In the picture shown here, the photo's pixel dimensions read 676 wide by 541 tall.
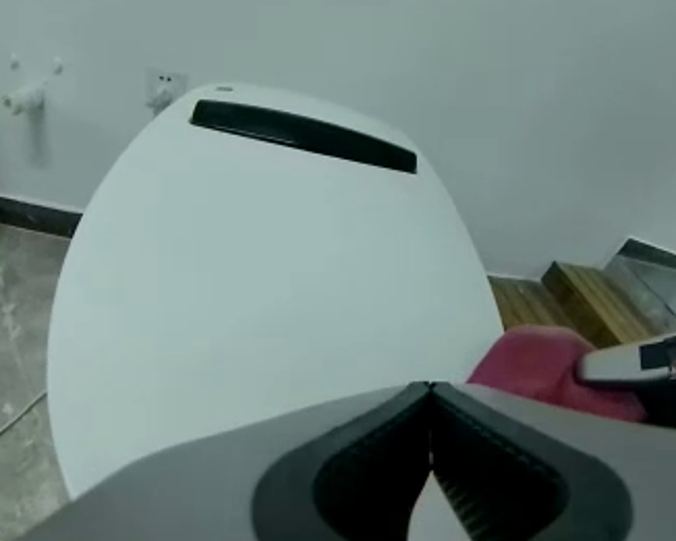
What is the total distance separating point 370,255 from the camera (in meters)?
0.294

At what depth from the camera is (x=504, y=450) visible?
6.5 cm

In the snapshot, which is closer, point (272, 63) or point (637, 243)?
point (272, 63)

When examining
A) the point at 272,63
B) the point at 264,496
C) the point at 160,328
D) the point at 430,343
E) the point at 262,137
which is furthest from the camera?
the point at 272,63

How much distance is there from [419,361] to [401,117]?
1.922 ft

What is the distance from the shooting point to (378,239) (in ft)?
1.018

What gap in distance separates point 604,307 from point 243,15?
1.338m

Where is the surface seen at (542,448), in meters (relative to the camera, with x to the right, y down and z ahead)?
(0.045, 0.044, 0.059)

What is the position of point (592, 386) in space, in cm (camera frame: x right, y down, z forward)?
(18.8, 9.7, 18.4)

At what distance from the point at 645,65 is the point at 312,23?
92.5cm

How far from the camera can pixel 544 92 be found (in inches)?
22.99

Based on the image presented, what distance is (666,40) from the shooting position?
428 millimetres

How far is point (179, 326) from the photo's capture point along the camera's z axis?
0.694 ft

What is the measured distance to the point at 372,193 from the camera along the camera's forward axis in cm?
35.3

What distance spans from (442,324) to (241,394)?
169 millimetres

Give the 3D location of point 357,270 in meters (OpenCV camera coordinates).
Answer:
(0.017, 0.000, 0.279)

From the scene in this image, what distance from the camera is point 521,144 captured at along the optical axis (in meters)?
0.680

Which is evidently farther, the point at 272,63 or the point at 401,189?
the point at 272,63

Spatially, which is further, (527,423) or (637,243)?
(637,243)

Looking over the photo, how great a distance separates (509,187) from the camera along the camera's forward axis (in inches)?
30.19

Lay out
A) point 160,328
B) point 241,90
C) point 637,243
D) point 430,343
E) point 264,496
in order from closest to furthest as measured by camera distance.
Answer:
point 264,496 < point 160,328 < point 430,343 < point 241,90 < point 637,243

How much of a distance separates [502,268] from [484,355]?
2.798ft

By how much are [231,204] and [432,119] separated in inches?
21.71
